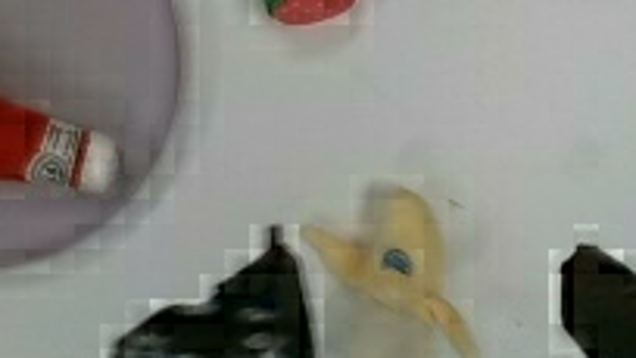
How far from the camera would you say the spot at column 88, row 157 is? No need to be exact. approx. 49 cm
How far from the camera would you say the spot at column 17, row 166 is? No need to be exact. approx. 48 cm
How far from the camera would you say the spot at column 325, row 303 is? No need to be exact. approx. 56 cm
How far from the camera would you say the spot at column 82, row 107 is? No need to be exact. approx. 52 cm
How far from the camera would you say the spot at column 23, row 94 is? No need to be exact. approx. 52 cm
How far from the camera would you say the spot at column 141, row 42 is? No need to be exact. approx. 53 cm
